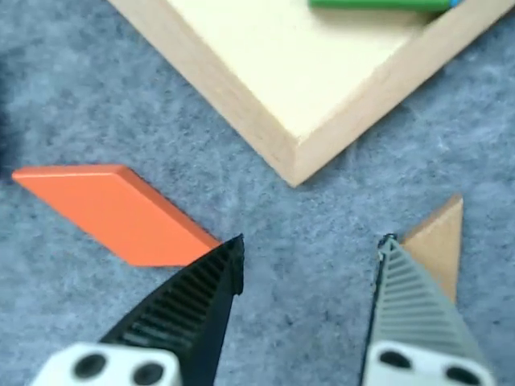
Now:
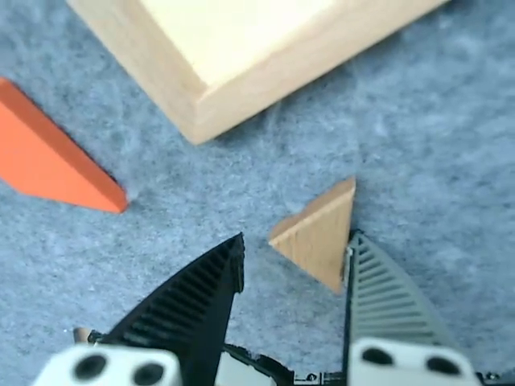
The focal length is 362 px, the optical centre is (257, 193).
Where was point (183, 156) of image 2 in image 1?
[274, 206]
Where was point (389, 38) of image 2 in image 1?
[434, 76]
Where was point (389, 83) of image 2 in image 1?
[441, 109]
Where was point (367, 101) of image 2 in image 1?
[426, 127]
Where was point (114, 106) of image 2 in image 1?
[214, 171]
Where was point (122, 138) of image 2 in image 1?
[221, 198]
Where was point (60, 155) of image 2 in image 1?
[172, 220]
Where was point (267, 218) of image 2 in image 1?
[352, 253]
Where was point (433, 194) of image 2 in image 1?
[496, 197]
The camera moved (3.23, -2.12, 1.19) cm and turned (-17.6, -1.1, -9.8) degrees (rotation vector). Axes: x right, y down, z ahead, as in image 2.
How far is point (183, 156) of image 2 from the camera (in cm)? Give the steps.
Same point in image 1: (274, 206)
Lens distortion: small
Corrected for the turn = (274, 206) rotated by (17.6, 1.1, 9.8) degrees = (289, 96)
Disparity in x = 289 - 183 = 106 px
Pixels from centre = 289 - 257 = 32 px
Depth = (focal length * move right - pixels from centre * move ahead) / disparity = (362 * 3.23 - 32 * 1.19) / 106 = (1169.26 - 38.08) / 106 = 1131.18 / 106 = 10.7 cm
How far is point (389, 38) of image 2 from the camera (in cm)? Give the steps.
Same point in image 1: (434, 76)
Lens distortion: small
Corrected for the turn = (434, 76) rotated by (17.6, 1.1, 9.8) degrees = (501, -26)
Disparity in x = 501 - 389 = 112 px
Pixels from centre = 501 - 257 = 244 px
Depth = (focal length * move right - pixels from centre * move ahead) / disparity = (362 * 3.23 - 244 * 1.19) / 112 = (1169.26 - 290.36) / 112 = 878.9 / 112 = 7.8 cm
